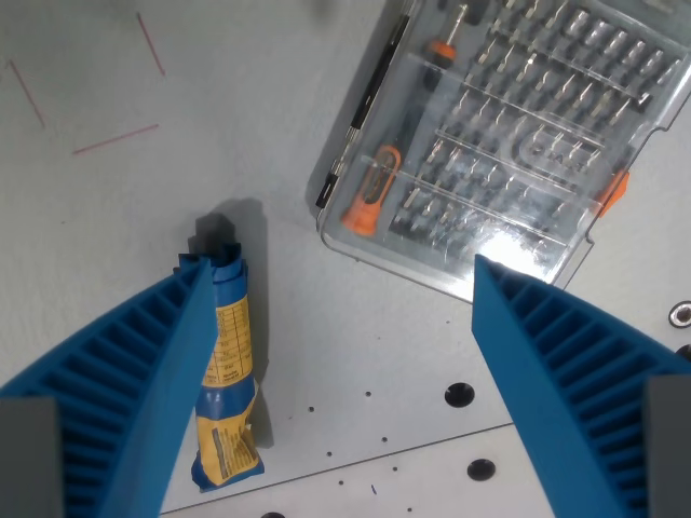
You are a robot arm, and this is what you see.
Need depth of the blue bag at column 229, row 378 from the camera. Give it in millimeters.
346 millimeters
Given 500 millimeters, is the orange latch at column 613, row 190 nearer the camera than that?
yes
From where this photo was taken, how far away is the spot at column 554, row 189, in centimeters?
32.2 centimeters
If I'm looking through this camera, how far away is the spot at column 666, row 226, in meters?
0.350 meters
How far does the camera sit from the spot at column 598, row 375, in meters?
0.106 meters
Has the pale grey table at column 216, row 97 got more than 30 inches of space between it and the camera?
no
